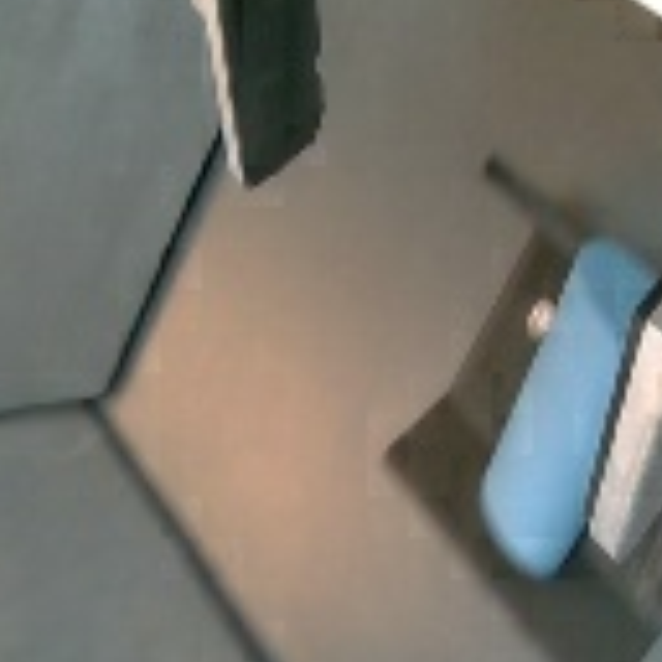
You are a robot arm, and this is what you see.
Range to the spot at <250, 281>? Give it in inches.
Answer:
17.1
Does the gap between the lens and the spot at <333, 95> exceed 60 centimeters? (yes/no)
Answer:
no
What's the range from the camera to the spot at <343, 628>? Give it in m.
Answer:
0.391
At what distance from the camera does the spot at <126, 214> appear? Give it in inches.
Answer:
17.8
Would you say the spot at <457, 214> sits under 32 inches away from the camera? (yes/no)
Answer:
yes
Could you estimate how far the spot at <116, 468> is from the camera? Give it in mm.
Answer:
467
